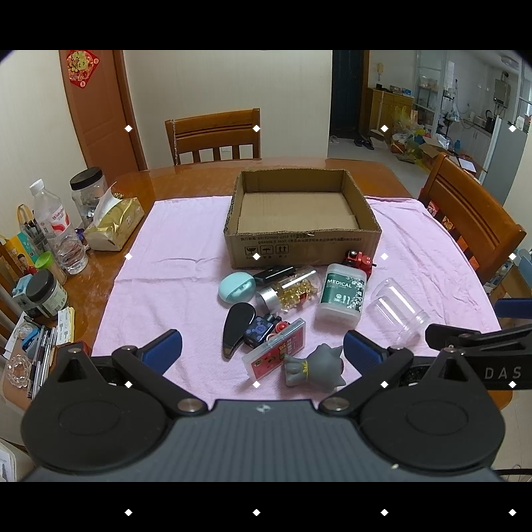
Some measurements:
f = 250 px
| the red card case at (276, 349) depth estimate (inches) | 11 |
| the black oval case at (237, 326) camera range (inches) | 13 |
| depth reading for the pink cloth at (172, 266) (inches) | 17 |
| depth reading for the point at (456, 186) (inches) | 20 |
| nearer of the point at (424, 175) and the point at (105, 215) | point at (105, 215) |
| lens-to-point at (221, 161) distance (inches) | 30 |
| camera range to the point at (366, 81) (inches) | 106 |
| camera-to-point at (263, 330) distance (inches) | 12 |
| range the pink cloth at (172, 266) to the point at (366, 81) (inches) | 162 |
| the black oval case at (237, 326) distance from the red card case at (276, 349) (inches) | 3 |
